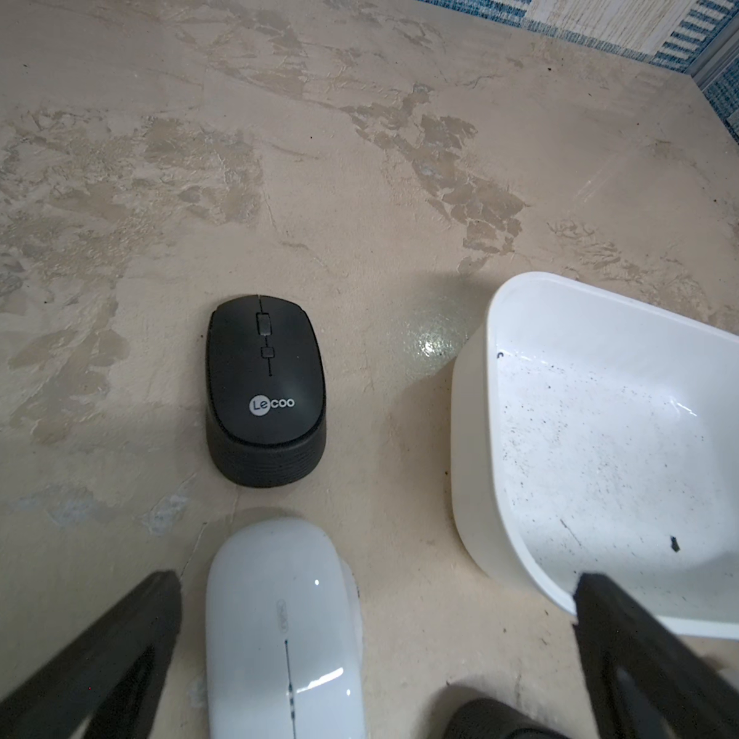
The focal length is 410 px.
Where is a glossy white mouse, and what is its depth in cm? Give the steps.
Pixel: (284, 632)
Edge pixels: (206, 631), (362, 626)
Size in the image = √((362 − 206)² + (631 − 626)²) = 156 px
True size ≈ 6.0 cm
Distance from the camera = focal length × true size / size in the image = 410 × 6.0 / 156 = 15.8 cm
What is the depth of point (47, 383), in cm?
19.1
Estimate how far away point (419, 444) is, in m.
0.238
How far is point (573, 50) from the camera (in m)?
0.525
